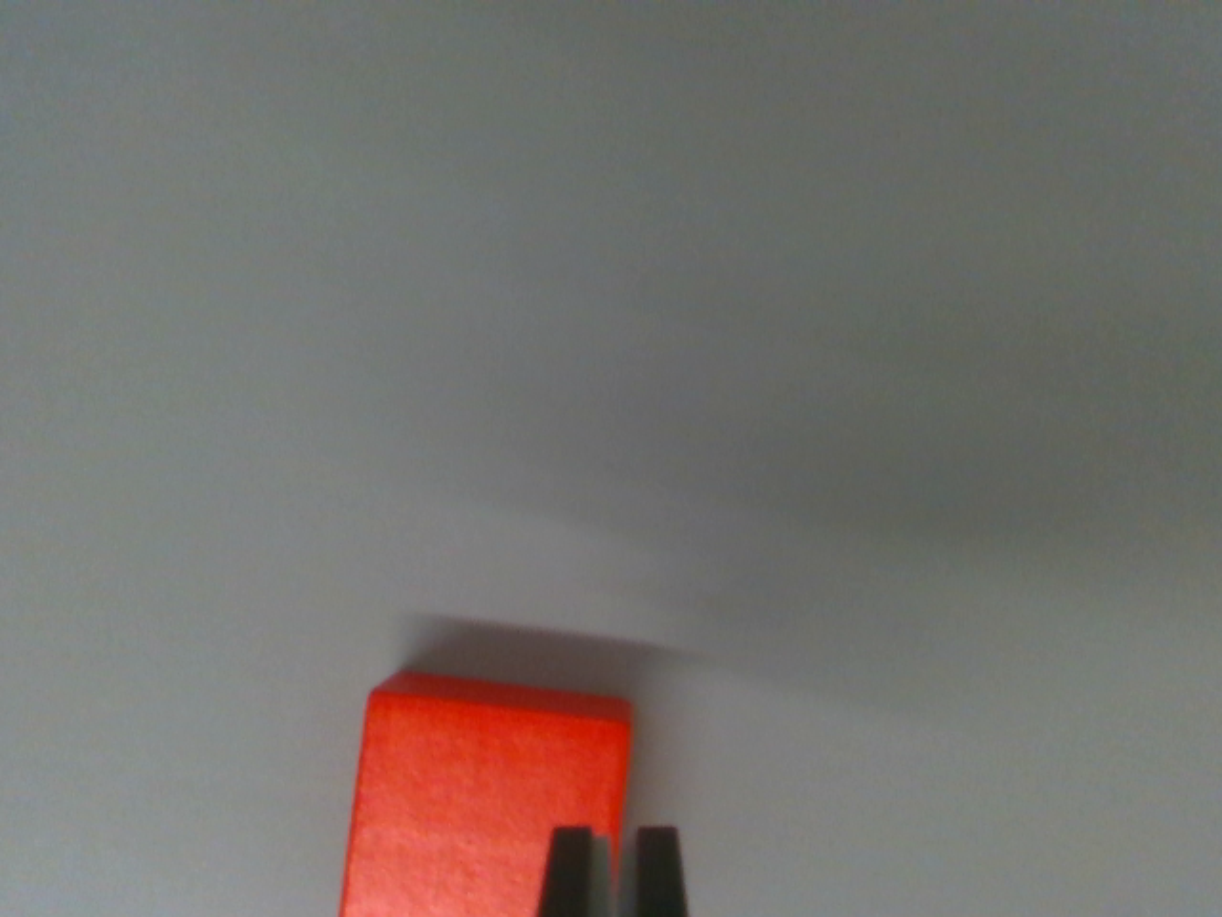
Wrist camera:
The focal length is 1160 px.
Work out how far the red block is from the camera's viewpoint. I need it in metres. Roughly 0.190 m
